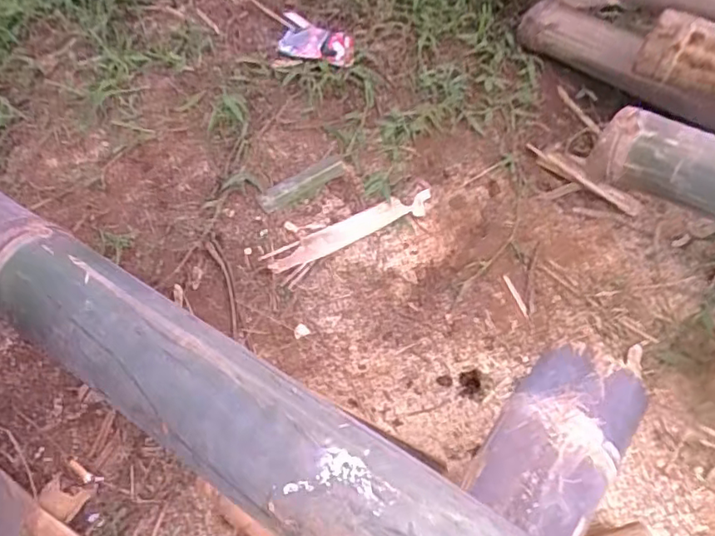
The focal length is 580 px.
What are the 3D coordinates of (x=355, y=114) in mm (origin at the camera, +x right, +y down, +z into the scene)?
(-5, -250, 941)

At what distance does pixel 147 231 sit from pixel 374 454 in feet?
1.79

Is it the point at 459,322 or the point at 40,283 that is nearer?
the point at 40,283

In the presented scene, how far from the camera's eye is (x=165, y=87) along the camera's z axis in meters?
0.92

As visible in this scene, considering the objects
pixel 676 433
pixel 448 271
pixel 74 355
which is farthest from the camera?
pixel 448 271

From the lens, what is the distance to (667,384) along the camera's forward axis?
706 millimetres

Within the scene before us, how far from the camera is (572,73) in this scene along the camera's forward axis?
100.8cm

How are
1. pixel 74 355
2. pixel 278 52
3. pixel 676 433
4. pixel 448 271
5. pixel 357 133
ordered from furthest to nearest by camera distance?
1. pixel 278 52
2. pixel 357 133
3. pixel 448 271
4. pixel 676 433
5. pixel 74 355

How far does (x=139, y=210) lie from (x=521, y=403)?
0.56 meters

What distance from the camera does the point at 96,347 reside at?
1.260 feet

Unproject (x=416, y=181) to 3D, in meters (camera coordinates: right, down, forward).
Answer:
(0.087, -0.128, 0.867)

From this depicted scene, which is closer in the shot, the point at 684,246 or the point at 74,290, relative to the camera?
the point at 74,290

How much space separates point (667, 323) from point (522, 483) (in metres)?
0.41

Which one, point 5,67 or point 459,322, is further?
point 5,67

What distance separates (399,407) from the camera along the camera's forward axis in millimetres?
665

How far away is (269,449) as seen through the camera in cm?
33.6

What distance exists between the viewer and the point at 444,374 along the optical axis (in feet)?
2.27

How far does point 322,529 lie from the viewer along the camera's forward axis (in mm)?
316

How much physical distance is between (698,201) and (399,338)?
377mm

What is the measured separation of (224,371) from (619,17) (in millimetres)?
1077

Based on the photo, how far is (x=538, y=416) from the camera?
0.49 metres

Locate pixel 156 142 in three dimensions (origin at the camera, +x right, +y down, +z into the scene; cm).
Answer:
(-30.9, -19.2, 86.5)

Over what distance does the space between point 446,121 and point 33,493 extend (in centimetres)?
75.0
